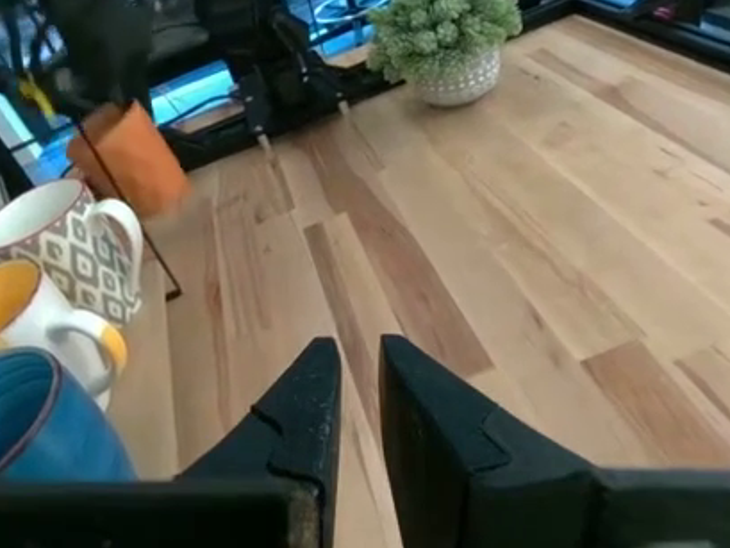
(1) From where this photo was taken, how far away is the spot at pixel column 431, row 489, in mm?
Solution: around 74mm
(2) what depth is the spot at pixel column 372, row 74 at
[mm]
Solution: around 738mm
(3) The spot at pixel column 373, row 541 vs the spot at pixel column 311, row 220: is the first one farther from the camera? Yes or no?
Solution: no
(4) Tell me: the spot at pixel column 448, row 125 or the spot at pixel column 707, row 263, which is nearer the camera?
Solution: the spot at pixel column 707, row 263
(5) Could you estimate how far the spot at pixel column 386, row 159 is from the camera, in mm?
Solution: around 605mm
